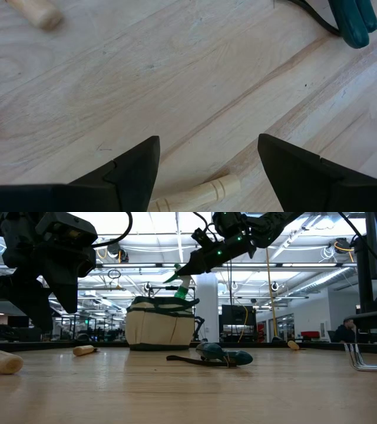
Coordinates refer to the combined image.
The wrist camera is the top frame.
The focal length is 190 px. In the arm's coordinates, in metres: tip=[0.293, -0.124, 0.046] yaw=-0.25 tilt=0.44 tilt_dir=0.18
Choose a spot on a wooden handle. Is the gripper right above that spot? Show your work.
Wooden handle: at (194, 193)
Spot straight below the gripper: (177, 121)
Gap right in the picture ≈ 0.008 m
Gap up in the picture ≈ -0.057 m
Picture right, in the arm's axes = (cos(yaw), sin(yaw)) = (cos(-0.25), sin(-0.25)) = (0.969, -0.247)
Picture up, in the arm's axes = (-sin(yaw), cos(yaw)) = (0.247, 0.969)
Move = gap right × picture right + gap up × picture up = 0.008 × (0.969, -0.247) + (-0.057) × (0.247, 0.969) = (-0.006, -0.057) m
New position = tip + move = (0.293, -0.124) + (-0.006, -0.057) = (0.287, -0.181) m
Length of the move = √((-0.006)² + (-0.057)²) = 0.057 m
Lined up (within 0.02 m)? 0.057 ≥ 0.02, so no
